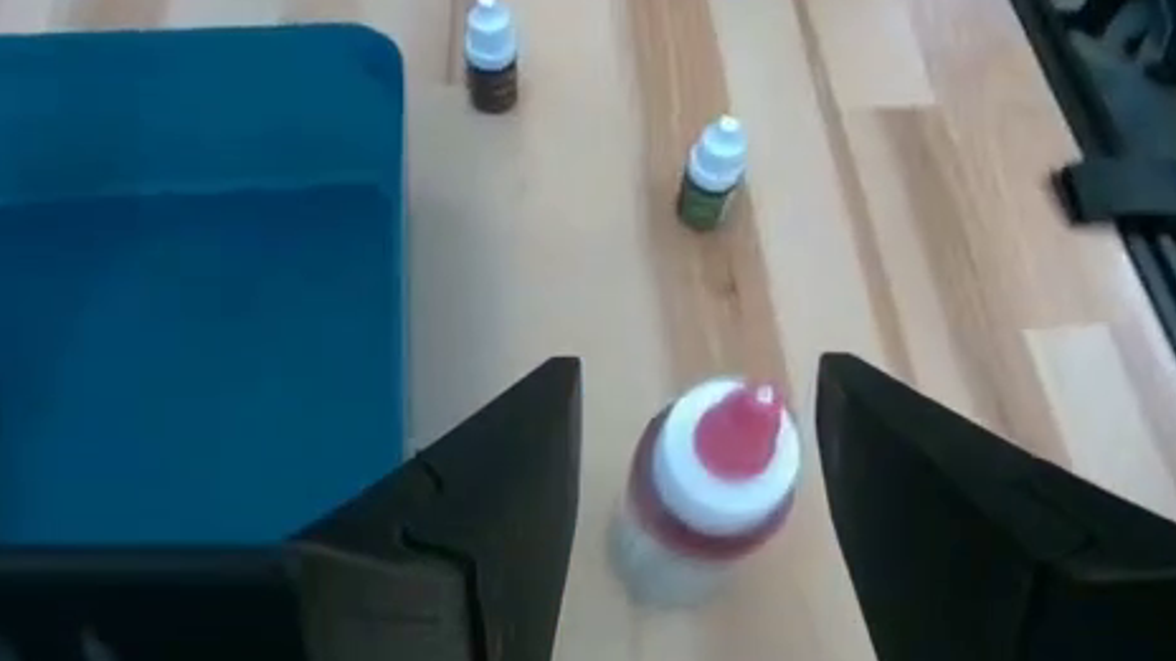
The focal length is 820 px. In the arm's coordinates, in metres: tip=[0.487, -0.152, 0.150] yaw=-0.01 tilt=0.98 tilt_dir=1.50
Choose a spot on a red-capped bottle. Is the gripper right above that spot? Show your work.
Red-capped bottle: at (718, 446)
Where the gripper would land: (619, 631)
Offset right in the image ≈ 0.010 m
Offset up in the image ≈ 0.011 m
Image right, in the arm's axes = (cos(yaw), sin(yaw)) = (cos(-0.01), sin(-0.01)) = (1.000, -0.010)
Image up, in the arm's axes = (-sin(yaw), cos(yaw)) = (0.010, 1.000)
Move = offset right × image right + offset up × image up = 0.010 × (1.000, -0.010) + 0.011 × (0.010, 1.000) = (0.010, 0.011) m
Goal = tip + move = (0.487, -0.152) + (0.010, 0.011) = (0.497, -0.141) m
Length of the move = √(0.010² + 0.011²) = 0.015 m
Lined up (within 0.02 m)? 0.015 < 0.02, so yes
